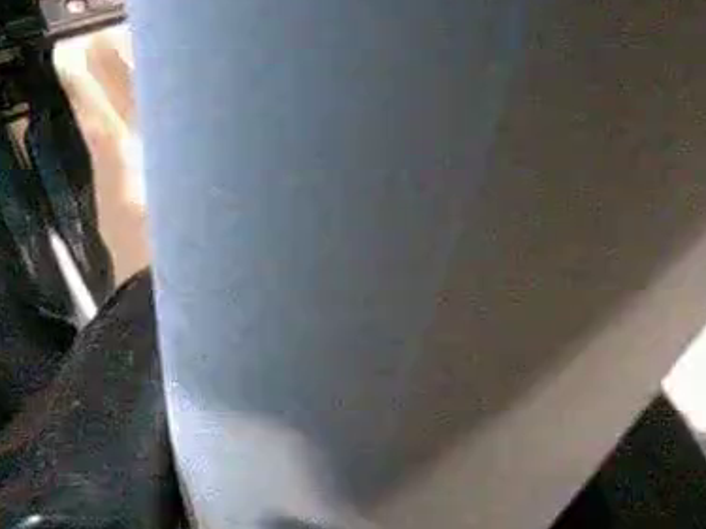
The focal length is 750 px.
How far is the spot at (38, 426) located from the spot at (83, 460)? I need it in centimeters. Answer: roughly 0.6 cm
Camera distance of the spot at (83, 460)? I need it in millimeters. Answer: roughly 72 mm
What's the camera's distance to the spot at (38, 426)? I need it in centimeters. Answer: roughly 7.4 cm
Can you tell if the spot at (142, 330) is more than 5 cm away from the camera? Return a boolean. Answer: true
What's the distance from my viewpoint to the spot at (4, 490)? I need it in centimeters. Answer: roughly 6.7 cm
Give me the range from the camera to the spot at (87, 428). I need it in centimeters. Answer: roughly 7.5 cm
